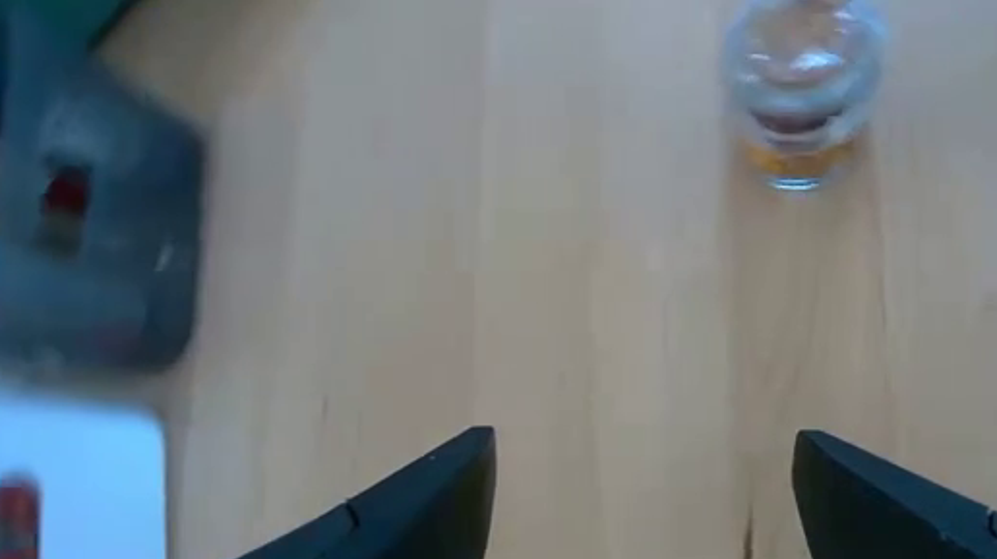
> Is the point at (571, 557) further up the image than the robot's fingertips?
No.
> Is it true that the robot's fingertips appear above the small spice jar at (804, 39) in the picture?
No.
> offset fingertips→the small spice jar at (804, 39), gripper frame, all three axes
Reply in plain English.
Roughly 44 millimetres to the right, 74 millimetres up and 74 millimetres forward.
